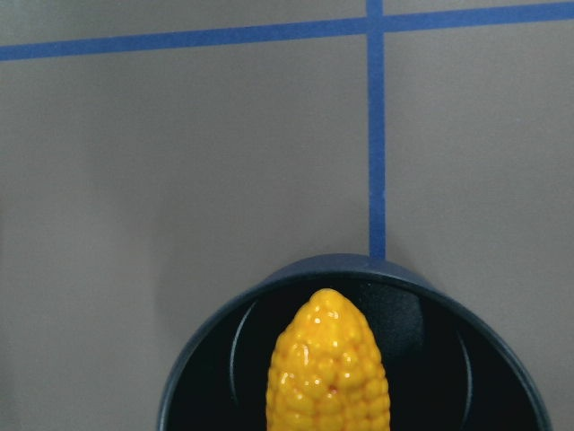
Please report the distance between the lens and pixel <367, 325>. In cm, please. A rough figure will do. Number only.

17

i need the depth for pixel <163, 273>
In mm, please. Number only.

274

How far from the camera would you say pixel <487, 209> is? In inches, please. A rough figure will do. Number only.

10

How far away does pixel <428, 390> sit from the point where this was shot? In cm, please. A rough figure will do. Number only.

23

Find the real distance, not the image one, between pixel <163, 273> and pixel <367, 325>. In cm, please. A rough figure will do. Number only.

16

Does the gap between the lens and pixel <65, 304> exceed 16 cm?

yes

